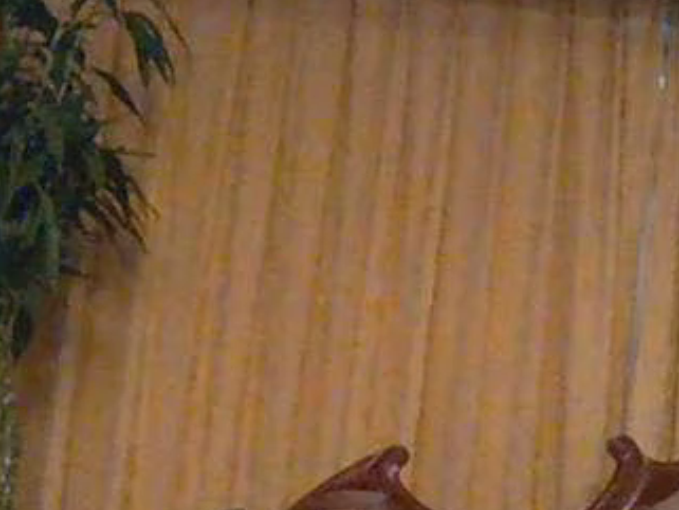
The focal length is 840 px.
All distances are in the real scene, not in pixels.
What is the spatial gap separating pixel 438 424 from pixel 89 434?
107.1cm

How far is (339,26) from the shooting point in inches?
106.91

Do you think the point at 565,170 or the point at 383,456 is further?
the point at 565,170

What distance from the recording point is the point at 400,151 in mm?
2641

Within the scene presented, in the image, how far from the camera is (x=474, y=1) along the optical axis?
2.702 metres

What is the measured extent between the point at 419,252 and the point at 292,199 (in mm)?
429

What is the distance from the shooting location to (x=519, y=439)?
8.216 feet

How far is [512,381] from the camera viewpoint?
252.5cm

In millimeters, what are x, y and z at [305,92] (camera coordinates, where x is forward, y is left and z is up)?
(2689, 102, 507)

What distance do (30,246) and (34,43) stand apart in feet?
2.022

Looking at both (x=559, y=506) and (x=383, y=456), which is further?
(x=559, y=506)

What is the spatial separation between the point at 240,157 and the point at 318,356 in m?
0.669

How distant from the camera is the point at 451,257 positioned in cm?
258.5

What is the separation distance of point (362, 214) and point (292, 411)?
2.124 feet

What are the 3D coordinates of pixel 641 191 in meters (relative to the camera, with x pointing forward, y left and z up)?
(2.573, -0.949, 0.199)

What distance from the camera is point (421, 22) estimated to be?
2.701 m

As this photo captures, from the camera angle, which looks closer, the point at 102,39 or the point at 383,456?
the point at 383,456

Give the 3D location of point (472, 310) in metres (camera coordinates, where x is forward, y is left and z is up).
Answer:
(2.559, -0.414, -0.172)

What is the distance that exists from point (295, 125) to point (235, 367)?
77.7 centimetres

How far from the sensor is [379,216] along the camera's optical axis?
2614 millimetres

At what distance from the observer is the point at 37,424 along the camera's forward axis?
256.4 centimetres
